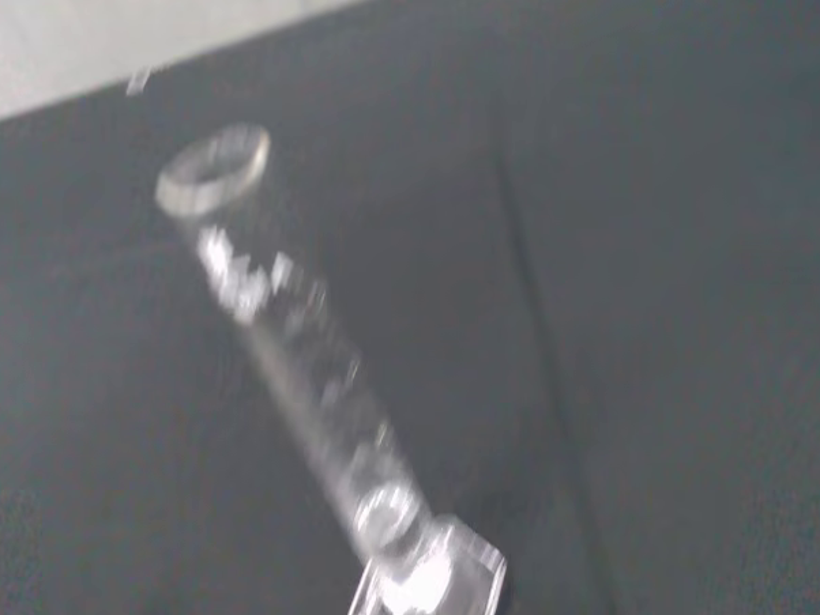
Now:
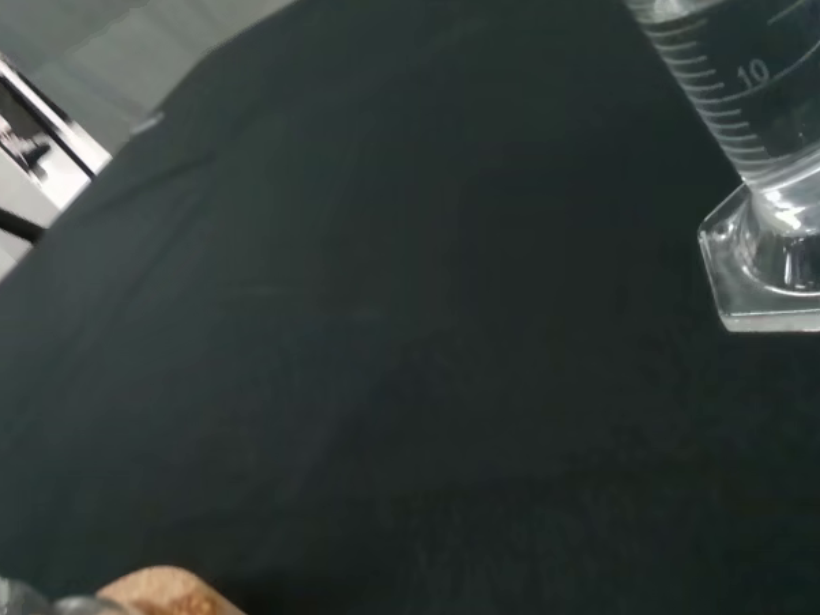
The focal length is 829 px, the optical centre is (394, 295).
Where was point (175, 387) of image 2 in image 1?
out of view
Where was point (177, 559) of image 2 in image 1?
out of view
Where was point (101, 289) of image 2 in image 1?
out of view
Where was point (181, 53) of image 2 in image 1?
out of view
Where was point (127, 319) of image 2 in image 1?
out of view
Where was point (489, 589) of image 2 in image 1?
out of view
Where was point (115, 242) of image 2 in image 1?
out of view
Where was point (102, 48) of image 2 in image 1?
out of view
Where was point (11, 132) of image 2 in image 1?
out of view
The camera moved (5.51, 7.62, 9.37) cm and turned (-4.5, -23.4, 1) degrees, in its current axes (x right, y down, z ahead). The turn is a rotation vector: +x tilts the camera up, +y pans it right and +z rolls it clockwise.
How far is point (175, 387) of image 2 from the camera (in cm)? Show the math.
Match in image 1: out of view, so can't triangulate
Depth by eye ~ 39.0 cm
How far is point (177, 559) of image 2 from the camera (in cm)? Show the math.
Match in image 1: out of view, so can't triangulate
Depth by eye ~ 29.1 cm
